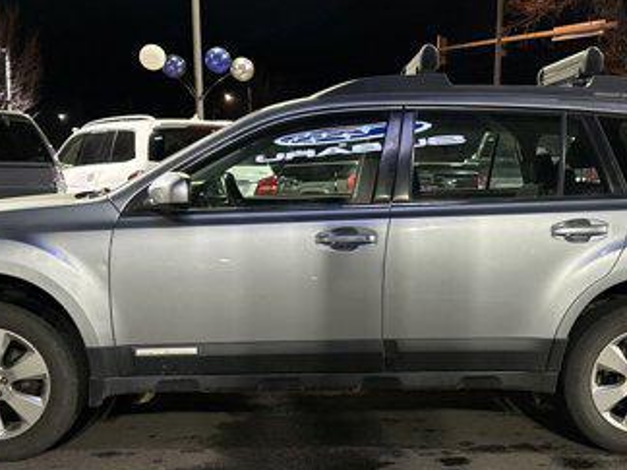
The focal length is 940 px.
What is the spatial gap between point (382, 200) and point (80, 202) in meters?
1.53

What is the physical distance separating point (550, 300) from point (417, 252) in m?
0.72

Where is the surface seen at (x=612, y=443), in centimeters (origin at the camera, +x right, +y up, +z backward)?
(155, -108, -474)

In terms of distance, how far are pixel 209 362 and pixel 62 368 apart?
2.37 feet

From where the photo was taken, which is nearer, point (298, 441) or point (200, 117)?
point (298, 441)

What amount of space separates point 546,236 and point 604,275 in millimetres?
357

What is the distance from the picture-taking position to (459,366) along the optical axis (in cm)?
472

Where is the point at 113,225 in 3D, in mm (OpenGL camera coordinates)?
(-978, 43, -4709)

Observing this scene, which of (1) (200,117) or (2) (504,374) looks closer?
(2) (504,374)

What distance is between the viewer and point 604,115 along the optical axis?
16.0 feet

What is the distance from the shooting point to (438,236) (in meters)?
4.64

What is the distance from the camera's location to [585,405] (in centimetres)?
474

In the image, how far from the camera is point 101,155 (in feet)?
44.8

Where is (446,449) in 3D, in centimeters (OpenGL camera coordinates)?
(70, -114, -490)

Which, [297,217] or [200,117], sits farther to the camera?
[200,117]

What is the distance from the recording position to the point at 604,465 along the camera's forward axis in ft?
15.2

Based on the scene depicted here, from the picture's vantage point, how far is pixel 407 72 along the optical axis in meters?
5.46

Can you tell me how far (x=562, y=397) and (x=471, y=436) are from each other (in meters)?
0.58

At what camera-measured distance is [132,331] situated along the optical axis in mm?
4684

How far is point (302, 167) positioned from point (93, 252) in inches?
43.9

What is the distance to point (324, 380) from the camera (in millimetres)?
4721
